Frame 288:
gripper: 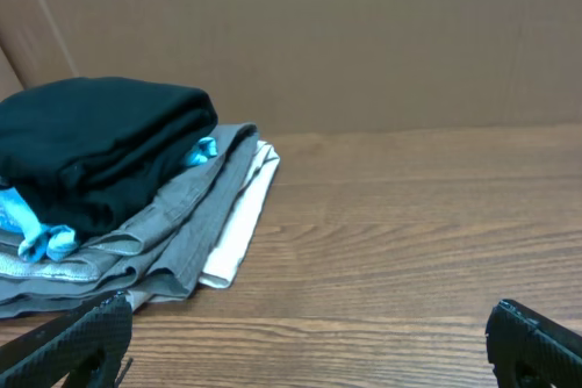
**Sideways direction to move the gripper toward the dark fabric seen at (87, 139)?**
left

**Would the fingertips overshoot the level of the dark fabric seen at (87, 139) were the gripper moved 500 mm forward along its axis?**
yes

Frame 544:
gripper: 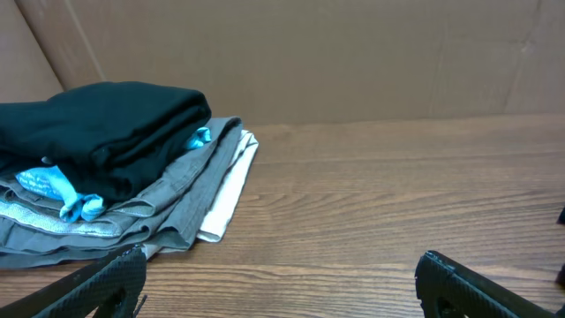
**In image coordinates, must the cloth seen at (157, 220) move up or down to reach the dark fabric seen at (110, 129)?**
up

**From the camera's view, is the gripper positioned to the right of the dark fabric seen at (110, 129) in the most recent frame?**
yes

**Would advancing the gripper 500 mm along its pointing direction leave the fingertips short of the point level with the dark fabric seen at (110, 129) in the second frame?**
no

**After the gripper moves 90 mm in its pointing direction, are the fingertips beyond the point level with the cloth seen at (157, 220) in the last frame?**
no

